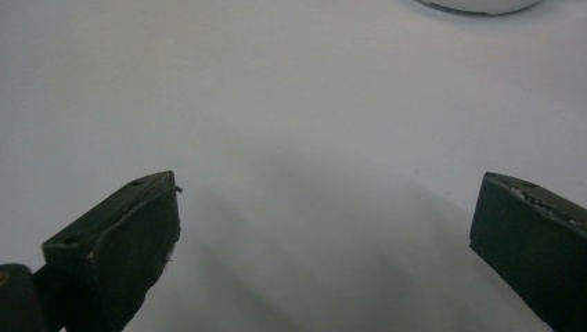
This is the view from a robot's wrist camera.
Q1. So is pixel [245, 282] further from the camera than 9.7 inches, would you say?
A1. No.

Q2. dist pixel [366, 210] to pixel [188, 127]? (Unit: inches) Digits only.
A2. 4.0

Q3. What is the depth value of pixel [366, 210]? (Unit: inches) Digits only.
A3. 5.3

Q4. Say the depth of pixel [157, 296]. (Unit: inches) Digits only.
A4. 4.6

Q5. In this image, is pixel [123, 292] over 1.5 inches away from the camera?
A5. Yes.

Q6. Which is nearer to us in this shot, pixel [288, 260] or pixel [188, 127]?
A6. pixel [288, 260]

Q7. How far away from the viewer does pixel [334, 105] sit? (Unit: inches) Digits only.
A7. 6.7

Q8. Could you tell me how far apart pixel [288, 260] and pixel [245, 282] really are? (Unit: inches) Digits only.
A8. 0.8

